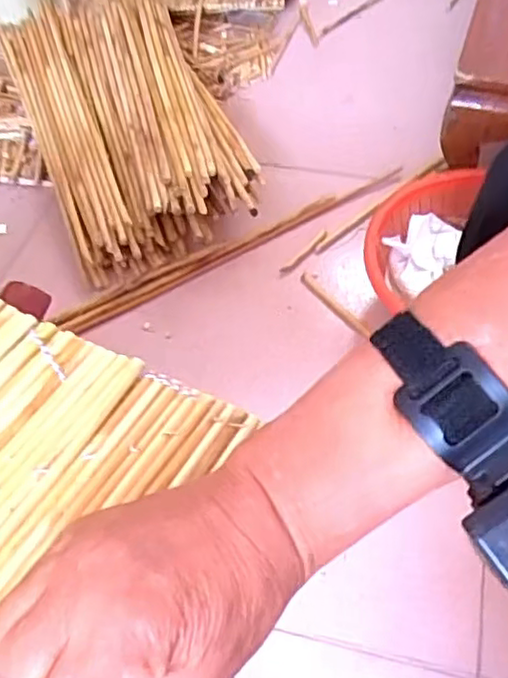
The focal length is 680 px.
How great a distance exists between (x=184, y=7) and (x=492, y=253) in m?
1.065

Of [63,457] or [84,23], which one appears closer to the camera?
[63,457]

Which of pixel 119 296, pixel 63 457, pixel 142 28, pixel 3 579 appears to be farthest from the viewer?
pixel 142 28

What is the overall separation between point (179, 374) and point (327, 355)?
17.2 cm

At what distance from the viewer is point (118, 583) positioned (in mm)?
224

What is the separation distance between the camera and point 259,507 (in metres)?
0.255

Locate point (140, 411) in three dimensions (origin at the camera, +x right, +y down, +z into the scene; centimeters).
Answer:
(-5.7, 3.7, 34.7)

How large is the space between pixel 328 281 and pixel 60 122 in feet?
1.427

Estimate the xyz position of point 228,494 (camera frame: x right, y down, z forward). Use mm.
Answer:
(-10, 60, 263)

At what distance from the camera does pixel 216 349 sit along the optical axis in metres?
0.789

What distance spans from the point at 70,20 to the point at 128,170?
0.409 meters

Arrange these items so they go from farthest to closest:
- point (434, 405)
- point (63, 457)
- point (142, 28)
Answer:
point (142, 28)
point (63, 457)
point (434, 405)

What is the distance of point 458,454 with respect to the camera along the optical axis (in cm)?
25.2

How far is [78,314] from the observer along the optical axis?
0.802 metres

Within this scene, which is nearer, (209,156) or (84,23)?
(209,156)

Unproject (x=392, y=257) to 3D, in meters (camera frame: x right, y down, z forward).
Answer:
(0.155, -0.091, 0.755)

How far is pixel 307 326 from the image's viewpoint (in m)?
0.796

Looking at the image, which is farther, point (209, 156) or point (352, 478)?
point (209, 156)

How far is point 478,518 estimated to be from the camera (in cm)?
25.1

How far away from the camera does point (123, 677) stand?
0.217 m

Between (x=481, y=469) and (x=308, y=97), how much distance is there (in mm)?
936

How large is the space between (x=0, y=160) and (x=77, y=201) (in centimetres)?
21.1

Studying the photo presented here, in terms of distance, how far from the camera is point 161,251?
0.828 meters
